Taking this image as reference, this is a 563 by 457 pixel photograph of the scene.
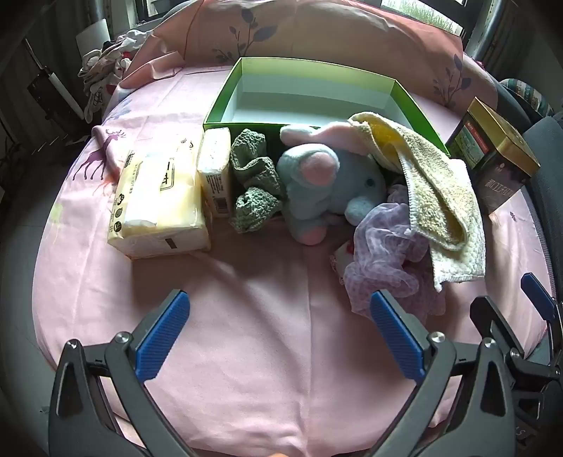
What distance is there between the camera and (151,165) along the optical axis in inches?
6.32

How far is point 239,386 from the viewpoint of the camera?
0.139 metres

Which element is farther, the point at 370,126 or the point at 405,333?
the point at 370,126

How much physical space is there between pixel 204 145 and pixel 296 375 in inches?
8.09

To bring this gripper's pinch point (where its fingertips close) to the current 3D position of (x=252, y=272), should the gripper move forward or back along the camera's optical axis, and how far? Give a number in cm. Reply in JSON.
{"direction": "forward", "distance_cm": 5.5}

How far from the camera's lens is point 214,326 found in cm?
16.1

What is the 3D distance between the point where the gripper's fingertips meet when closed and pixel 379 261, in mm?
63

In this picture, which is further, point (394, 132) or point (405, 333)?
point (394, 132)

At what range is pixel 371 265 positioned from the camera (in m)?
0.125

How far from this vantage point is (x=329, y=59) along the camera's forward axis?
1.336ft

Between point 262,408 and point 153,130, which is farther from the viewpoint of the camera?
point 153,130

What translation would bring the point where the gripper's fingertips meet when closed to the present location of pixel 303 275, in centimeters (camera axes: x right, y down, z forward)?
(1.9, 0.5, 5.7)

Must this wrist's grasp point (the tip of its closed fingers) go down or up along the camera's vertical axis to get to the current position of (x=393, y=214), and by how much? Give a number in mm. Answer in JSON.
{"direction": "up", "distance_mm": 45}

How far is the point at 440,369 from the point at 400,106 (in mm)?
370

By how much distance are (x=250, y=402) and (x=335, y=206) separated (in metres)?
0.184

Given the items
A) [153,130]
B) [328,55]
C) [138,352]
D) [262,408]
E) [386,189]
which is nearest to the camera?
[138,352]

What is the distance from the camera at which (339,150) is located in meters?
0.161

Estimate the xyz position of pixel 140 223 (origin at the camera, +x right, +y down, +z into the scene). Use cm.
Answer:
(-10.6, -0.5, 13.6)

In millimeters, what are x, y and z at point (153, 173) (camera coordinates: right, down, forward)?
(-111, -48, 157)

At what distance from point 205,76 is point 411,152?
43.9 centimetres

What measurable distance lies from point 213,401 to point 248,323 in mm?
79

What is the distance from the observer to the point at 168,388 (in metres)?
0.129

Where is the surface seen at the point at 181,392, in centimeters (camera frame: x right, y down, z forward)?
(-8.6, 13.9, 12.9)

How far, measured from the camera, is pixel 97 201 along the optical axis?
0.204 meters

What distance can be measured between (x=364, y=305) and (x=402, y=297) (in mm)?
27

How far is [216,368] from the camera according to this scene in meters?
0.144

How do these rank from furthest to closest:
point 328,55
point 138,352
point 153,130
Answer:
point 328,55, point 153,130, point 138,352
